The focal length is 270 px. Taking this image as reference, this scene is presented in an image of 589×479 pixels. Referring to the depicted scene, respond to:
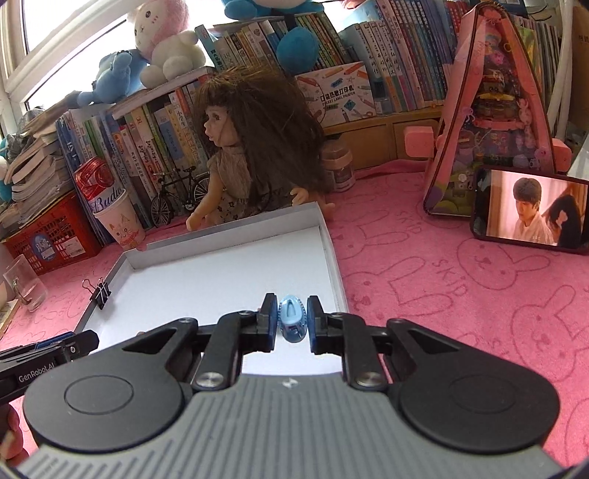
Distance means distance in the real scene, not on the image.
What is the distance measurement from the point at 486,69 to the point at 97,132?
612mm

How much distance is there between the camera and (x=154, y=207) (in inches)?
19.39

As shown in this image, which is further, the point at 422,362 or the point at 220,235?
the point at 220,235

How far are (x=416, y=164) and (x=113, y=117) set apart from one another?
1.791 feet

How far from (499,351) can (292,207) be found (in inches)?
10.69

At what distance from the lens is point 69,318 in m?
0.314

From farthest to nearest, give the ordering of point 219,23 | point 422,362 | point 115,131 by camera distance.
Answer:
point 115,131
point 219,23
point 422,362

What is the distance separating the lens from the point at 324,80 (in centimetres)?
38.3

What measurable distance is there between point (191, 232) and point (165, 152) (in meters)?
0.215

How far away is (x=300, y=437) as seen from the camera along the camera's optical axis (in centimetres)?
3.9

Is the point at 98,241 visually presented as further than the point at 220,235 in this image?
Yes

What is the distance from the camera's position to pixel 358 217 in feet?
1.132

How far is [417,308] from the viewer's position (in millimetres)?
209

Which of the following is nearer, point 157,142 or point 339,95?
point 339,95

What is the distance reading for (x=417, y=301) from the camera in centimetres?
21.5

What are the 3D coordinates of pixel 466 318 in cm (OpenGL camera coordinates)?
(14.2, -6.8, -18.3)

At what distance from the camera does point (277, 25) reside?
1.250 feet

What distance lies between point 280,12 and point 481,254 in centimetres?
49.3

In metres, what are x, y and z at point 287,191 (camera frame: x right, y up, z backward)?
(-0.006, 0.057, -0.359)

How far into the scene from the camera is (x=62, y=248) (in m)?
0.478

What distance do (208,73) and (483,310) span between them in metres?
0.486

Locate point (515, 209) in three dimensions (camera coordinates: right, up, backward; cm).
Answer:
(23.4, 2.6, -21.6)

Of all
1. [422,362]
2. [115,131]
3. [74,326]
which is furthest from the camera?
[115,131]
